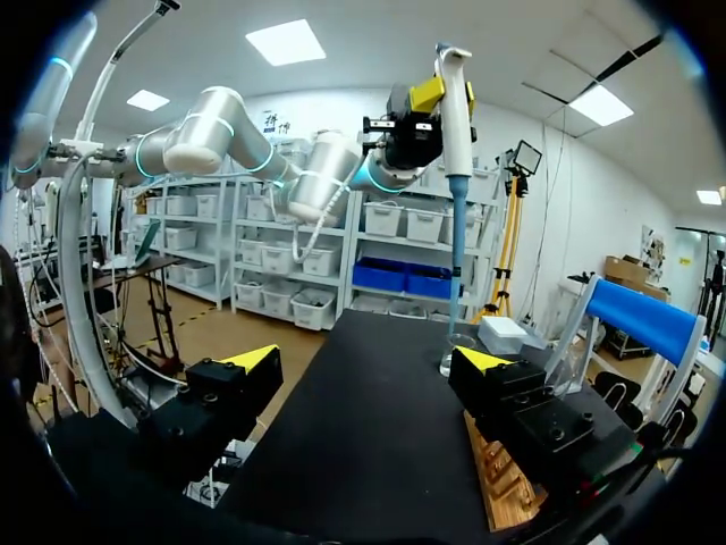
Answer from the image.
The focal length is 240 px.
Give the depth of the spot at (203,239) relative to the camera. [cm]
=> 264.4
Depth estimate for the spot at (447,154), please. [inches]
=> 7.1
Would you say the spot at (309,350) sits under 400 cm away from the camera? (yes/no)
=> Yes
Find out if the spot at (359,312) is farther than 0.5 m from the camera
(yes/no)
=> Yes
